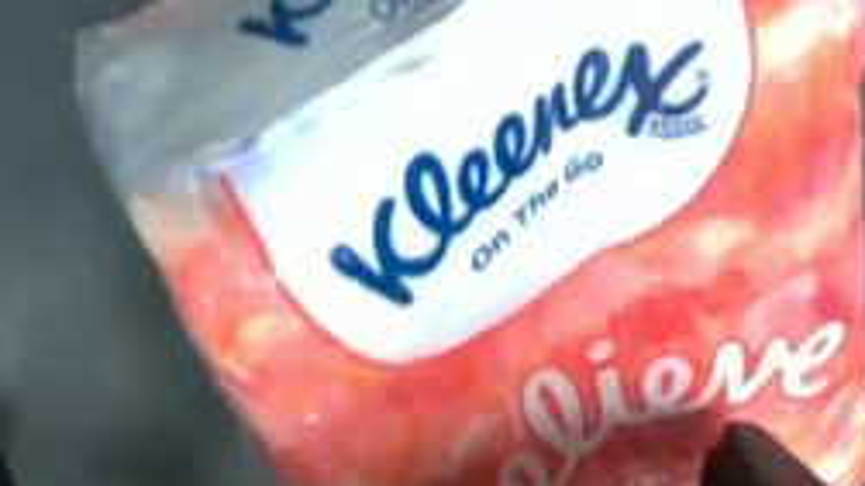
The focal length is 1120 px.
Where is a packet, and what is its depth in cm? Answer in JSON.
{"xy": [473, 125], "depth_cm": 7.4}
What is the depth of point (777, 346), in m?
0.089
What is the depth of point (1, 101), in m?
0.085
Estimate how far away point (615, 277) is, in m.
0.083
